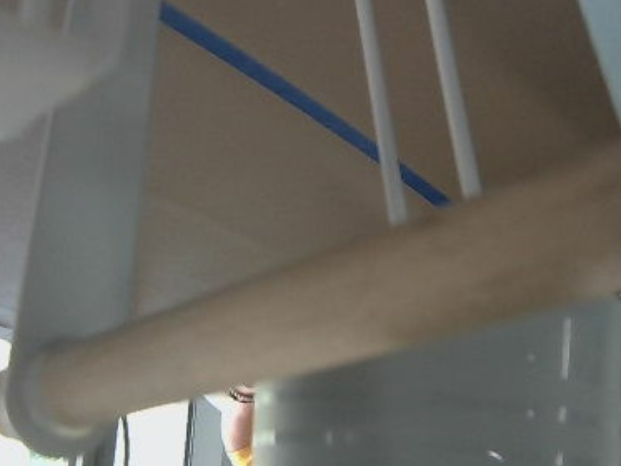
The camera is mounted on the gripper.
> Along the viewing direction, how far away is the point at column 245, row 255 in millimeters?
484mm
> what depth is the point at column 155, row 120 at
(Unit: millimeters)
352mm
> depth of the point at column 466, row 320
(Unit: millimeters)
77mm
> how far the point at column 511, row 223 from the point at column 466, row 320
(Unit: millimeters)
13mm
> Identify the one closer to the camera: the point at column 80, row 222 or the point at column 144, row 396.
the point at column 144, row 396
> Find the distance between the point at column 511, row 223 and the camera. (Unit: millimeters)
70mm
